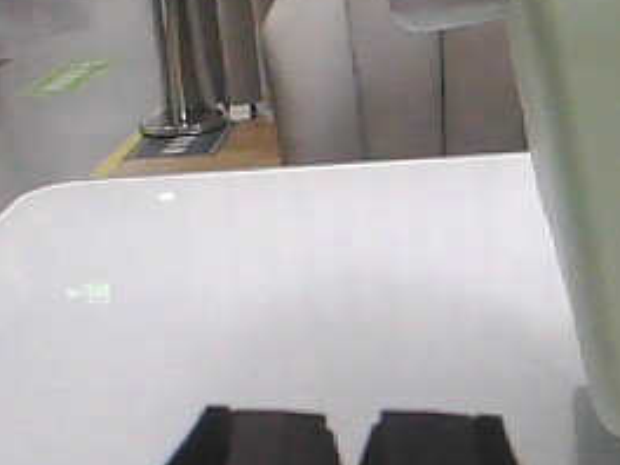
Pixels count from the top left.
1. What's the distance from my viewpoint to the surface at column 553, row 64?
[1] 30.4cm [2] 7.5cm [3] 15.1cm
1
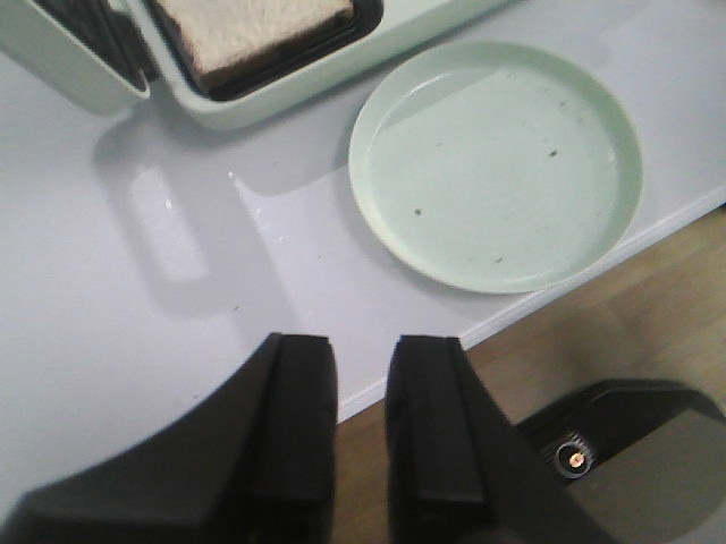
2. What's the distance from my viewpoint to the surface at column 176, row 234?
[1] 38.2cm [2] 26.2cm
1
